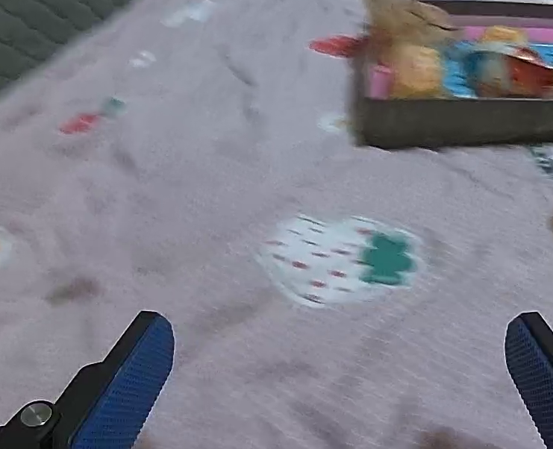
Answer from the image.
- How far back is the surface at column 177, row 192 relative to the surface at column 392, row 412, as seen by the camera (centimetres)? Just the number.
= 12.7
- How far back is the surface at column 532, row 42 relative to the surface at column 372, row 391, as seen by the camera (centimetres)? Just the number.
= 22.9
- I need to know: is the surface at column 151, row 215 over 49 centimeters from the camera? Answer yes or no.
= no
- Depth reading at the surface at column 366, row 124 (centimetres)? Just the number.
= 30.7
